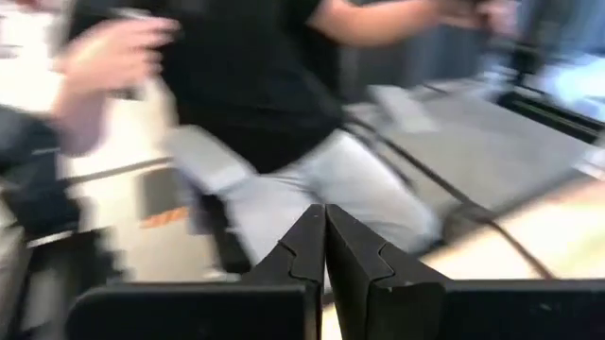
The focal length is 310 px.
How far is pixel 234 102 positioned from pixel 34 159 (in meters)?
0.354

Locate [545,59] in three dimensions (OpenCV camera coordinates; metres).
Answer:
(0.540, -0.238, 0.672)

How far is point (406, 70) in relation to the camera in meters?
2.376

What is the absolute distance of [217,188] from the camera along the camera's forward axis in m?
0.563

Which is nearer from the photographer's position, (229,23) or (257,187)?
(229,23)

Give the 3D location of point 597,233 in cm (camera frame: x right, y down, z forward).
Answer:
(38.7, 8.6, 39.8)

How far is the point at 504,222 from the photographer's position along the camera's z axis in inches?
16.27

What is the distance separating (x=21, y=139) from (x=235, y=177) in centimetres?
32.0

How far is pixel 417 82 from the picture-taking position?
2.450m

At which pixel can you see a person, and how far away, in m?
[265, 94], 0.623 m

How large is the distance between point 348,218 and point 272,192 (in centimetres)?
59.9

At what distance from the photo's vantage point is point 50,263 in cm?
33.6

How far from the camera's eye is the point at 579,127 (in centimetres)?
60.4

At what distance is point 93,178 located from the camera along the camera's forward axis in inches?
64.44

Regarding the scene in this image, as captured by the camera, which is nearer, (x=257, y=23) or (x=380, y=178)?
(x=257, y=23)

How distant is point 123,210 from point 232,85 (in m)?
1.154

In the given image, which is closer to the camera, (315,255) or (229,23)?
(315,255)

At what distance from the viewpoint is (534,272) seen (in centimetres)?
35.0
